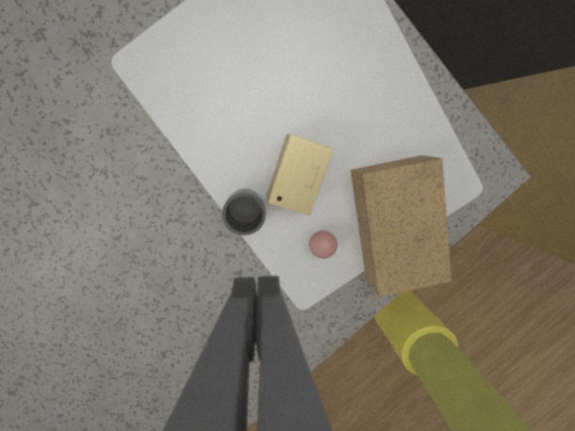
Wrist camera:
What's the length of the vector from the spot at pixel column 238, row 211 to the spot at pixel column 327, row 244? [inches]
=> 5 in
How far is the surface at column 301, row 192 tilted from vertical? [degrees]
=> 89 degrees
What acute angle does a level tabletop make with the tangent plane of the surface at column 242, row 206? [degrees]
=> 0 degrees
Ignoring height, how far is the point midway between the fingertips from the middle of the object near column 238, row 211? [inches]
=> 2 in
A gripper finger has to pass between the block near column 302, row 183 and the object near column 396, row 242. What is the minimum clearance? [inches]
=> 2 in
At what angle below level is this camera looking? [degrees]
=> 75 degrees
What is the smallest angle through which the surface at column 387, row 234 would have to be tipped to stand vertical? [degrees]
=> 90 degrees
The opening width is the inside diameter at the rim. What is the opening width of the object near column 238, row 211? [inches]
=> 2 in
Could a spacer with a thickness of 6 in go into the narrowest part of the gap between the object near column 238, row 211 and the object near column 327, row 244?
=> no
